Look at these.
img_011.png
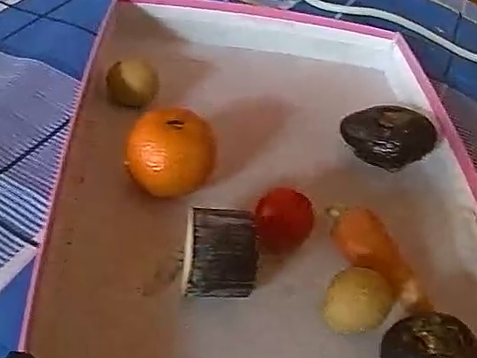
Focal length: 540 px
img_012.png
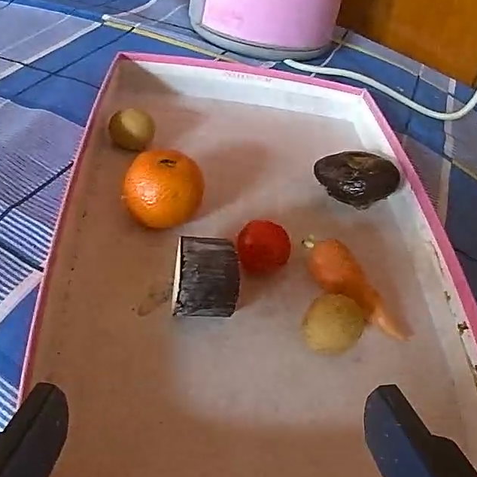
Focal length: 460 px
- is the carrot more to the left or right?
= right
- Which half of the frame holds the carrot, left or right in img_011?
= right
